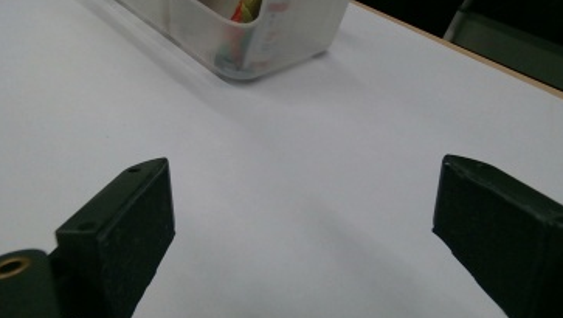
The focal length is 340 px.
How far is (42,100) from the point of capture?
0.696 ft

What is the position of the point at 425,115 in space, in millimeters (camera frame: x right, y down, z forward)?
(119, -36, 279)

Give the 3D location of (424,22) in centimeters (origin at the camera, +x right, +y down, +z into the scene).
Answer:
(79.2, -75.9, 185.9)

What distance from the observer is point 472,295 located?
17.0 centimetres

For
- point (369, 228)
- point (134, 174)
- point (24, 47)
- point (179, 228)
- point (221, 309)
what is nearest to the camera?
point (134, 174)

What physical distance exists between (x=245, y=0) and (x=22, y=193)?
0.166 m

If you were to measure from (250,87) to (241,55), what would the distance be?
3.1cm

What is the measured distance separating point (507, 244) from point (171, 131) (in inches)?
7.37

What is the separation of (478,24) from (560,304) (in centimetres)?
173.9

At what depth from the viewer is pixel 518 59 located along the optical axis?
1.464 m

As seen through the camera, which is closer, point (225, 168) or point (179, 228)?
point (179, 228)

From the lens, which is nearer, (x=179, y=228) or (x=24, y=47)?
(x=179, y=228)

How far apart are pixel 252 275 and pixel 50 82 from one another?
0.192m

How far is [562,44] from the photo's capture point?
152.7cm

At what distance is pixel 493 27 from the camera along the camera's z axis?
4.793 ft

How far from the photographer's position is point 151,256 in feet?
0.266

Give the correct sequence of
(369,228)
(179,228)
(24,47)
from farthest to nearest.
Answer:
1. (24,47)
2. (369,228)
3. (179,228)

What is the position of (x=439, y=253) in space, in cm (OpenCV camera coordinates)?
(8.5, 5.1, 18.4)

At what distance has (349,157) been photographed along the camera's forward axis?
225 mm

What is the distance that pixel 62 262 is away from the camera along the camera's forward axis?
0.203 feet

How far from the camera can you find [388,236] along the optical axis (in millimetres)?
186

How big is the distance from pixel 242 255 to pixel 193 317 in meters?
0.035

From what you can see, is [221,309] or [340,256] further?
[340,256]
